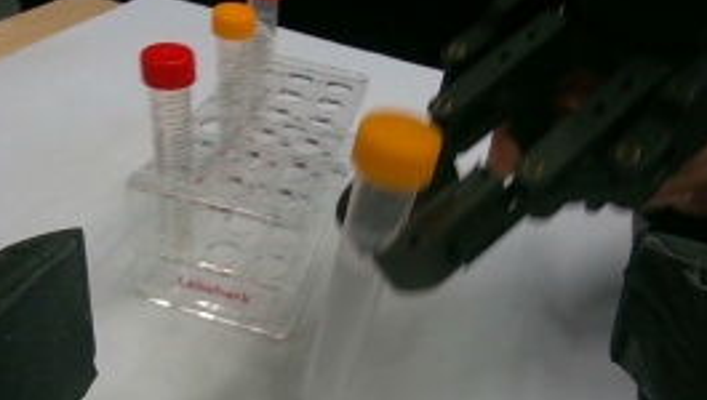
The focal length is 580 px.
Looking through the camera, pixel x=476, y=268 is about 34.5 cm away.
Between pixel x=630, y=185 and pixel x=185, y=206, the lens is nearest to pixel x=630, y=185.
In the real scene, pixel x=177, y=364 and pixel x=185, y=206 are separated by 7.3 cm, point to point.
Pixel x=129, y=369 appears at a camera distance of 24.6 cm.
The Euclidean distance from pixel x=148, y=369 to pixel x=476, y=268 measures 19.3 cm.
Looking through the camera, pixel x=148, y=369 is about 24.8 cm away.
